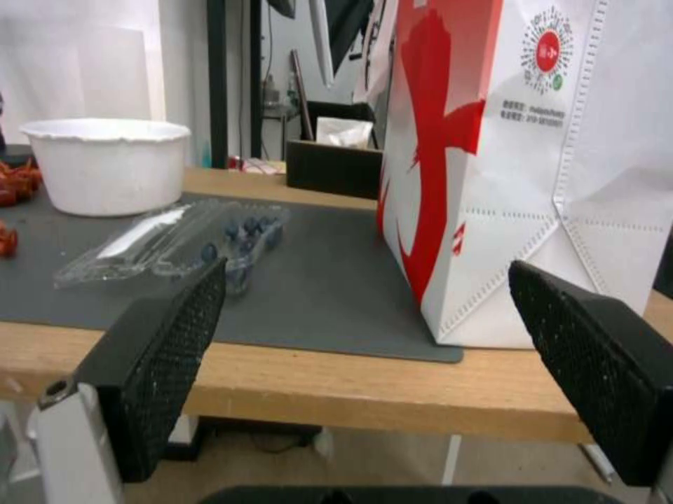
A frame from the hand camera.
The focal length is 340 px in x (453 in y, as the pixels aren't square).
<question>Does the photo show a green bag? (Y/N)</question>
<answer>N</answer>
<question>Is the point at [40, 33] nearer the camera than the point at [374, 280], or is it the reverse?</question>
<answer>point at [374, 280]</answer>
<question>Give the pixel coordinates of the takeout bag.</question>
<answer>[533, 167]</answer>
